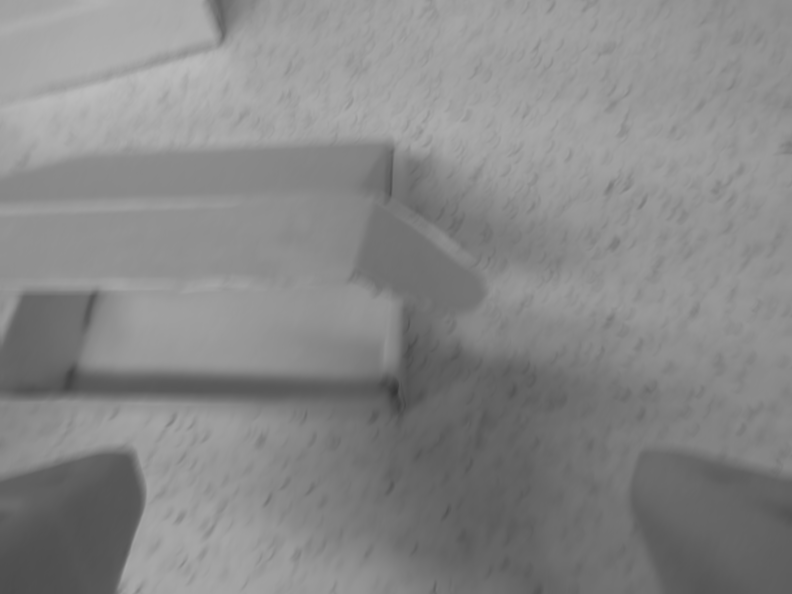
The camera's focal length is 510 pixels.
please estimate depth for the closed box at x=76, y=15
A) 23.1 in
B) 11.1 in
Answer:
B) 11.1 in
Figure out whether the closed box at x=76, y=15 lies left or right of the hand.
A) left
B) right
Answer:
A) left
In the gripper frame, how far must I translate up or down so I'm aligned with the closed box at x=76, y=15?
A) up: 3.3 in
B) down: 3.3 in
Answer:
A) up: 3.3 in
